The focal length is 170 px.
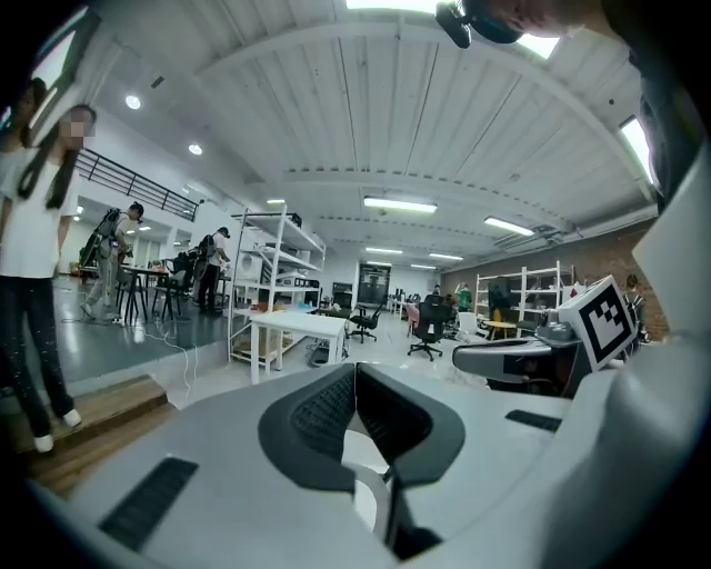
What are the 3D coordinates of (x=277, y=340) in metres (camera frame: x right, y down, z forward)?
(-0.946, 0.712, 1.902)

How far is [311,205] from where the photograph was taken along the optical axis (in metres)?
3.655

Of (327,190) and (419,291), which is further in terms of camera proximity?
(419,291)

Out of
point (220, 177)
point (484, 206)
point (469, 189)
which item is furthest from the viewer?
point (220, 177)

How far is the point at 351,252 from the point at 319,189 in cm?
301.1

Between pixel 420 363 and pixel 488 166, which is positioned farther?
pixel 420 363

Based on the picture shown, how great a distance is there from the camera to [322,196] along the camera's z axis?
3242 mm

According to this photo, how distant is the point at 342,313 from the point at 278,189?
8.485 feet

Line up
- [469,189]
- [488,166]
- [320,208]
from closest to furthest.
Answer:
[488,166], [469,189], [320,208]

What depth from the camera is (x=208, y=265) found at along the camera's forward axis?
2.599 meters

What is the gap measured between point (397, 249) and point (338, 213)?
2.505 meters

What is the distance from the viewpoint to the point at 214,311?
107.78 inches

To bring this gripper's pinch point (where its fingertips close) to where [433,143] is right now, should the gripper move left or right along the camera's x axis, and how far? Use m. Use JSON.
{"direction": "right", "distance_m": 0.959}

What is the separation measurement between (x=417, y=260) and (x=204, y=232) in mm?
8073

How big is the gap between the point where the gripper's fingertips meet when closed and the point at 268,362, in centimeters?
214.0

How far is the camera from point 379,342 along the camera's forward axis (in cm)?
348.8

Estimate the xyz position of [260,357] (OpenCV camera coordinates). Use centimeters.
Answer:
(-113.7, 90.6, 179.3)

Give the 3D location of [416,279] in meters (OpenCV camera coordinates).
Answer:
(2.240, -0.117, 5.914)

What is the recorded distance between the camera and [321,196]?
10.652ft

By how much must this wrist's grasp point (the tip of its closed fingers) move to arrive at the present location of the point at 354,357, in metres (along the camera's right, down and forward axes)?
(0.001, 1.171, 2.514)

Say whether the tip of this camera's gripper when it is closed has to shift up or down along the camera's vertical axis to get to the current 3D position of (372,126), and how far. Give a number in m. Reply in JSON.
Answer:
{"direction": "up", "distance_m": 1.825}

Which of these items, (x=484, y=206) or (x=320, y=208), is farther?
(x=320, y=208)

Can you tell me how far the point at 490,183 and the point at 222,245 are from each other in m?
4.779

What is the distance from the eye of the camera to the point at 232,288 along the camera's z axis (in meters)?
1.814

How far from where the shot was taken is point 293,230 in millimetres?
2273

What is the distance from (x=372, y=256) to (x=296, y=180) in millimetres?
3777

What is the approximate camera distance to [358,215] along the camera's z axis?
4.020 meters
